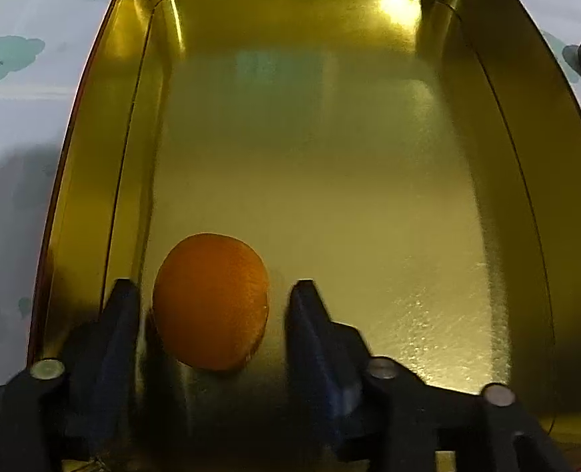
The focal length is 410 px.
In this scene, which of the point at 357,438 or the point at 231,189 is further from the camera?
the point at 231,189

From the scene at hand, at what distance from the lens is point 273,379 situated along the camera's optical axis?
0.435 ft

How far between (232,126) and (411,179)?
7.8cm

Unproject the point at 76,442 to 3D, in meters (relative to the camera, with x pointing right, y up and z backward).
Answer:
(-0.038, -0.041, -0.063)

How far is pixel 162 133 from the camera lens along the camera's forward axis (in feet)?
0.534

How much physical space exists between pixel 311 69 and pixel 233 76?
37mm

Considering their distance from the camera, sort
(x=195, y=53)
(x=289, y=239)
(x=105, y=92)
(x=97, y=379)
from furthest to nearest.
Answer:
(x=195, y=53) → (x=289, y=239) → (x=105, y=92) → (x=97, y=379)

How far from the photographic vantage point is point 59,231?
97mm

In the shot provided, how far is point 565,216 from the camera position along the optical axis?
0.136 metres

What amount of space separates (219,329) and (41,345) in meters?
0.048

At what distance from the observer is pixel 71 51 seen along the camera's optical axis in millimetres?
178

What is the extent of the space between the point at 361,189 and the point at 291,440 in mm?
96

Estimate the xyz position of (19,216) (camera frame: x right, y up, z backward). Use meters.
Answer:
(-0.112, 0.006, -0.144)

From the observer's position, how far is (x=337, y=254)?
0.493 ft

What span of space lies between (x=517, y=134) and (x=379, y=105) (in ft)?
0.225

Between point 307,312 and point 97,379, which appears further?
point 307,312

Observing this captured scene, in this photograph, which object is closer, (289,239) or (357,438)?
(357,438)

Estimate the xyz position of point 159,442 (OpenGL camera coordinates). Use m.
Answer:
(-0.040, -0.071, -0.121)

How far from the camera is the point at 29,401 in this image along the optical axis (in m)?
0.062

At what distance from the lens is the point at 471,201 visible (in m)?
0.162

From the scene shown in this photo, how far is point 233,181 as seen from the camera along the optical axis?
15.7 centimetres

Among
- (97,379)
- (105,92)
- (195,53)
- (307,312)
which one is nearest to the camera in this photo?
(97,379)

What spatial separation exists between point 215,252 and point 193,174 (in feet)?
0.178
